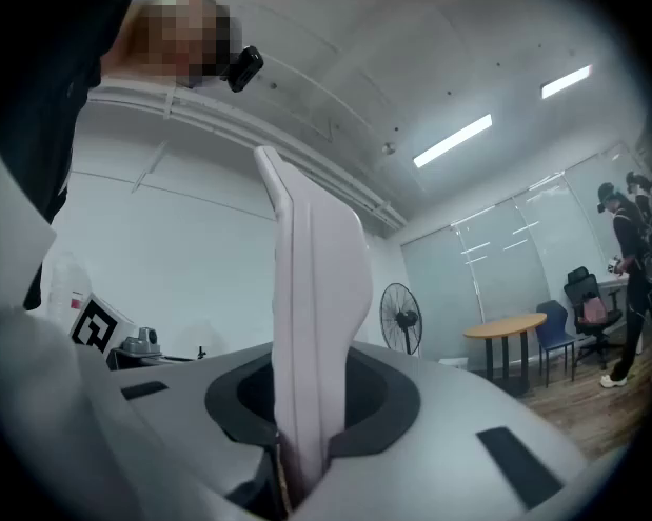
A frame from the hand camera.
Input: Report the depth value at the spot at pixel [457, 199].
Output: 2090 millimeters
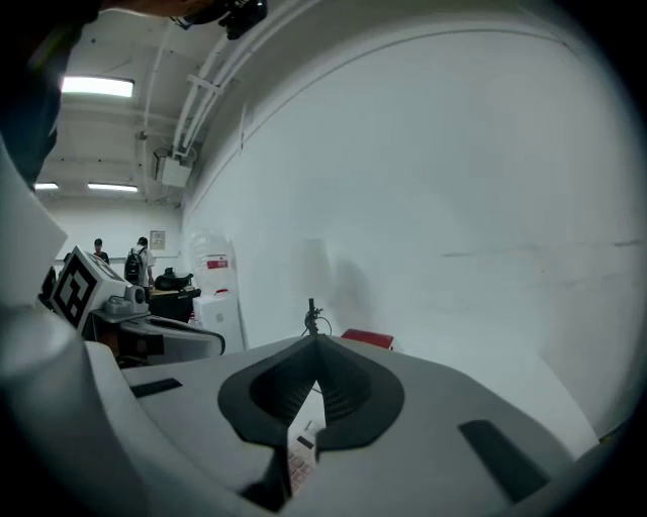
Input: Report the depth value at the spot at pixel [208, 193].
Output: 1576 millimeters
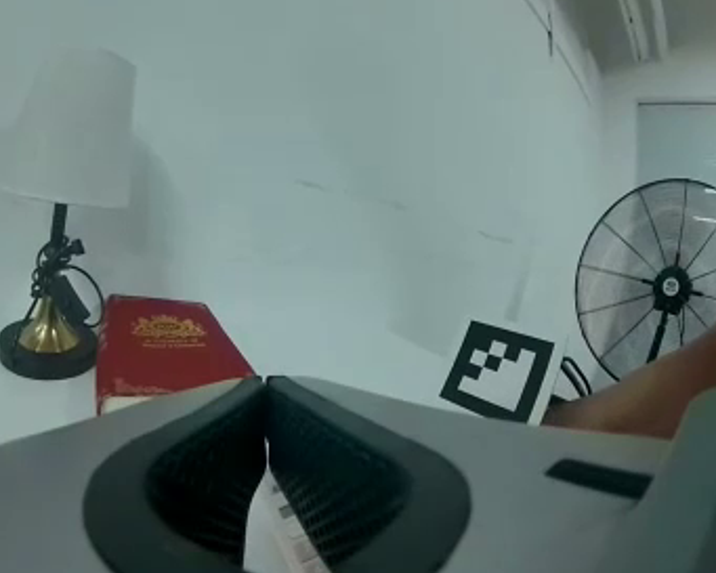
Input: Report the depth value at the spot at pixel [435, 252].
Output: 902 millimeters
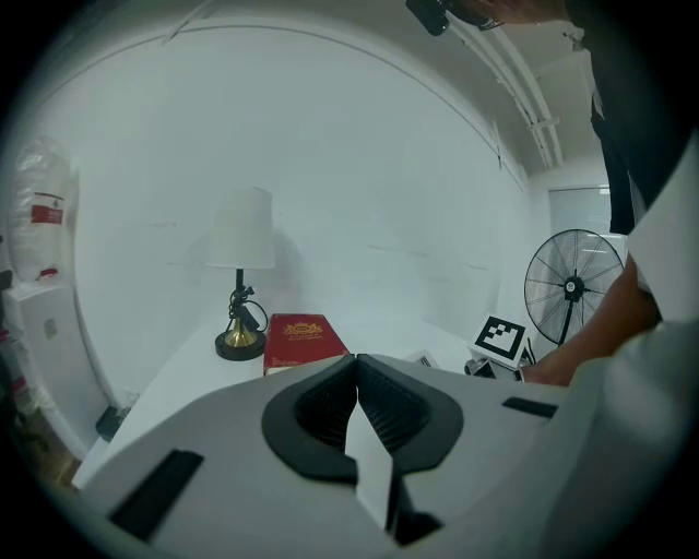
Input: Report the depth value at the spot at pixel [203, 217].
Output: 364 millimeters
